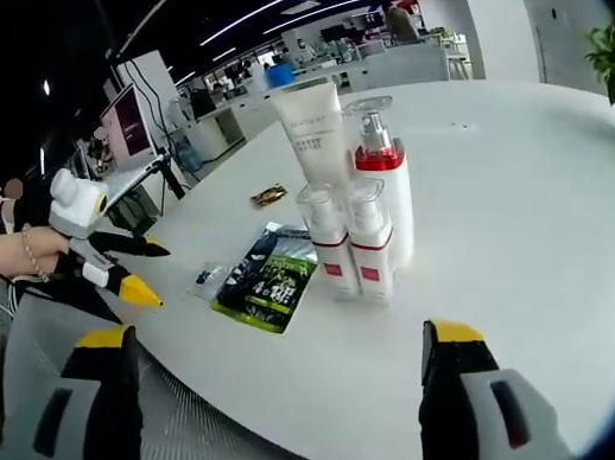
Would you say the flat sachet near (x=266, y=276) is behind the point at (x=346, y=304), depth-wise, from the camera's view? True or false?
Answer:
True
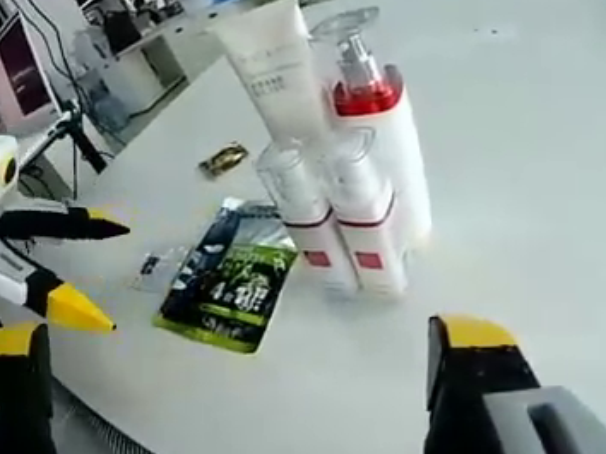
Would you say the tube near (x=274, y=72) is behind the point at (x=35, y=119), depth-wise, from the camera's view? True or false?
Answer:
False
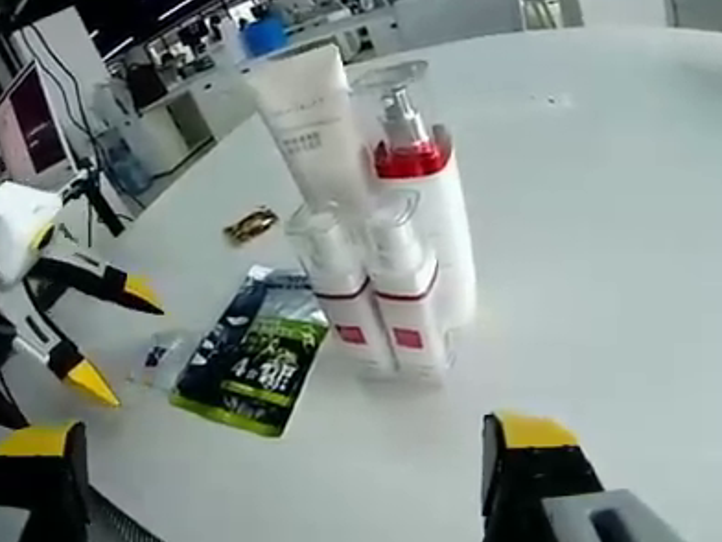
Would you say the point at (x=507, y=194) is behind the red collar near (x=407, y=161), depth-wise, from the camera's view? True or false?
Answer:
True
